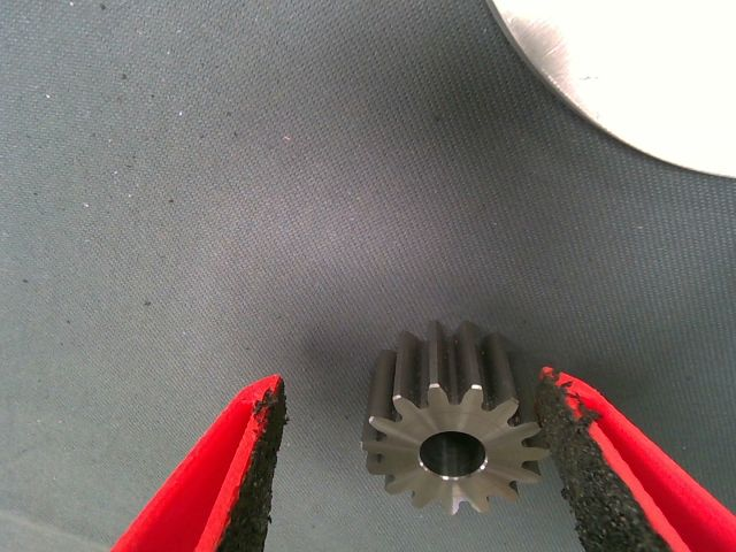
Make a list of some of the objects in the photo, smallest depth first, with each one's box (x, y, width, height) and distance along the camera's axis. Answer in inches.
round metal plate: [488, 0, 248, 177], 3.0 in
metal gear: [362, 322, 187, 192], 3.7 in

